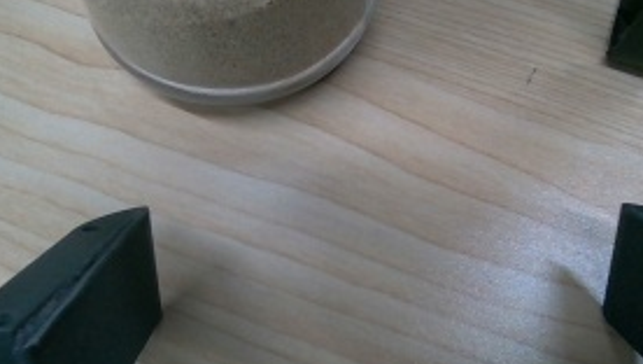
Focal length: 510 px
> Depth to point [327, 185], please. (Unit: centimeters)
8.1 cm
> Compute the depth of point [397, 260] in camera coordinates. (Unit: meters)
0.075 m
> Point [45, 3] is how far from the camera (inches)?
4.0 in
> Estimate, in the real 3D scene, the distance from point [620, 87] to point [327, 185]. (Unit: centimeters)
5.6 cm
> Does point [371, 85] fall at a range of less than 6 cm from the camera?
no
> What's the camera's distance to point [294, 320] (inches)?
2.8 in
